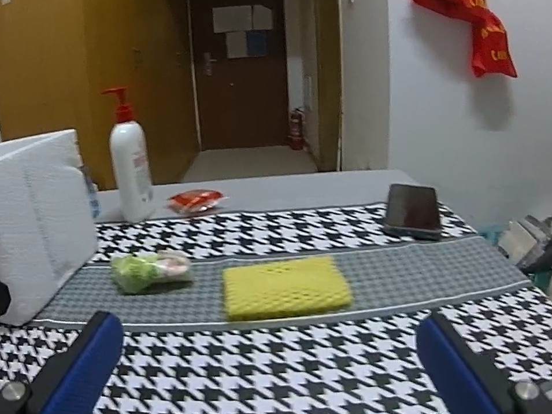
Prompt: The white foam box @ (13, 206) stays where it is. Does the yellow sponge need to move up or down in the image to get there?
[A] up
[B] down
Response: A

Prompt: To reach the white foam box @ (13, 206), does the yellow sponge need to go left or right, judging by the image?
[A] right
[B] left
Response: B

